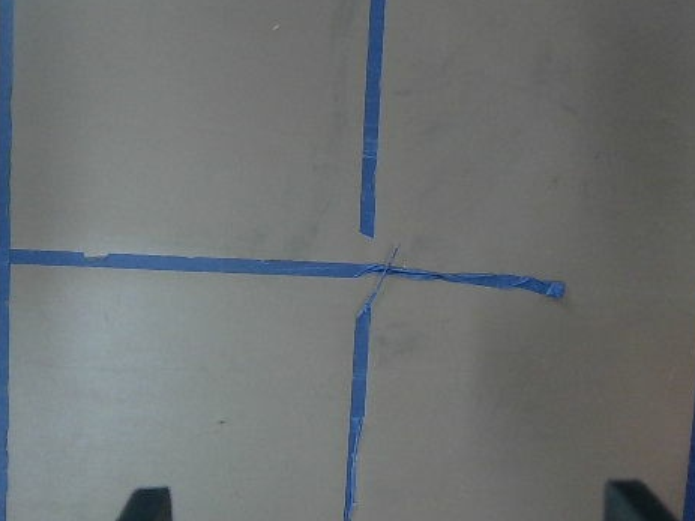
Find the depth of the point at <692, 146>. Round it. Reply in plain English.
The distance from the camera to the point at <692, 146> is 18 inches.
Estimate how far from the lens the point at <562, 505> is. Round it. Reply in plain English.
The point at <562, 505> lies at roughly 19 inches from the camera.
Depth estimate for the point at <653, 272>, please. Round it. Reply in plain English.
The estimated depth of the point at <653, 272> from the camera is 19 inches.
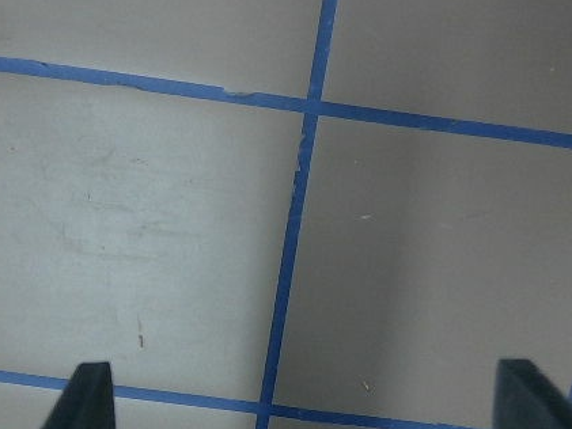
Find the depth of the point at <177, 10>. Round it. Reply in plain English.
The distance from the camera to the point at <177, 10> is 17 inches.
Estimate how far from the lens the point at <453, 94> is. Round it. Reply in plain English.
The point at <453, 94> lies at roughly 18 inches from the camera.
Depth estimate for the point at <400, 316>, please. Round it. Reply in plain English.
The estimated depth of the point at <400, 316> from the camera is 19 inches.
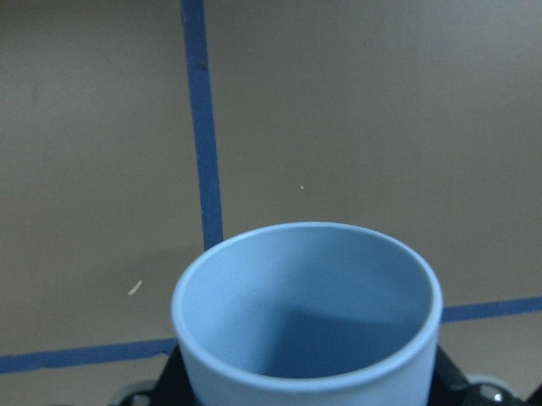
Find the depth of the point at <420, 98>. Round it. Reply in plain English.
The distance from the camera to the point at <420, 98> is 8 inches.
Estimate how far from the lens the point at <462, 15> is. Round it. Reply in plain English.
The point at <462, 15> lies at roughly 8 inches from the camera.
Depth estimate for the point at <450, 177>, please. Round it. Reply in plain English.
The estimated depth of the point at <450, 177> from the camera is 8 inches.
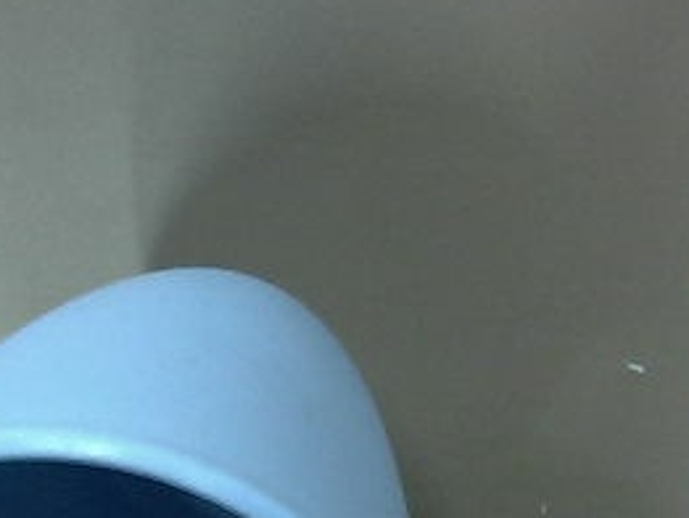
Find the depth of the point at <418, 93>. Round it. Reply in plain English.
The distance from the camera to the point at <418, 93> is 10 inches.
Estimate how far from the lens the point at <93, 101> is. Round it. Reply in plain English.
The point at <93, 101> lies at roughly 10 inches from the camera.
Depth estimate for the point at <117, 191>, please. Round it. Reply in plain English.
The estimated depth of the point at <117, 191> from the camera is 10 inches.
